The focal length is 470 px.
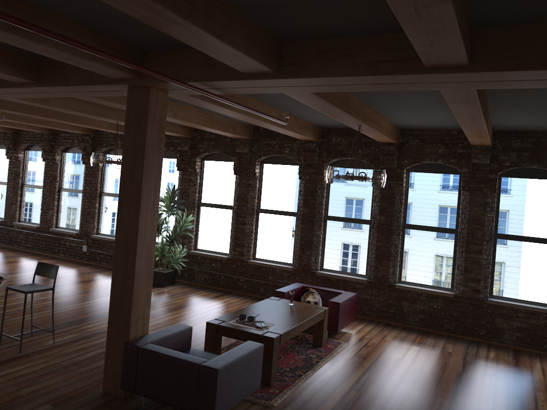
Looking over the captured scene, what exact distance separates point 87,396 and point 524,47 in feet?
15.8

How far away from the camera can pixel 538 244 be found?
7.44 meters

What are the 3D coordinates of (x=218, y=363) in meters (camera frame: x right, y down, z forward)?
(-0.48, 1.60, 4.18)

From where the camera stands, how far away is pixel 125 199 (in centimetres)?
474

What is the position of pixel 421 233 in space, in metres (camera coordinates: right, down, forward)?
(2.57, 0.88, 8.24)

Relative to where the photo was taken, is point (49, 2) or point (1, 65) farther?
point (1, 65)

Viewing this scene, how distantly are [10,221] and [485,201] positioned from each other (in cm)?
1180

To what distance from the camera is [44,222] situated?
482 inches

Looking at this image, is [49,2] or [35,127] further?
[35,127]

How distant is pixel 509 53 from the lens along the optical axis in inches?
124

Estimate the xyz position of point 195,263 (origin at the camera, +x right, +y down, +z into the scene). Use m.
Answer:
(-1.67, 1.73, 10.10)

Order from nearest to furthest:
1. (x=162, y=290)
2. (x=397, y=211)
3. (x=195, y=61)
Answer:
(x=195, y=61) → (x=397, y=211) → (x=162, y=290)

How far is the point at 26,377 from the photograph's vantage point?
494cm

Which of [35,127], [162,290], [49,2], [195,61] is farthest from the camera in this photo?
[35,127]

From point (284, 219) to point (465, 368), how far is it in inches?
168

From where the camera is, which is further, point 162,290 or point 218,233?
point 218,233

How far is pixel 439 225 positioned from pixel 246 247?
3744 mm

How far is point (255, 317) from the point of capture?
592 cm

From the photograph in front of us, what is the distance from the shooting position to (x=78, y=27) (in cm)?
387

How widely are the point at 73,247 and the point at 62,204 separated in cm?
126

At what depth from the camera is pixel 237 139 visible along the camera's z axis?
9518 mm

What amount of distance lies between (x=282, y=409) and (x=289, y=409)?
7 cm

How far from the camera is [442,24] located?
252 centimetres
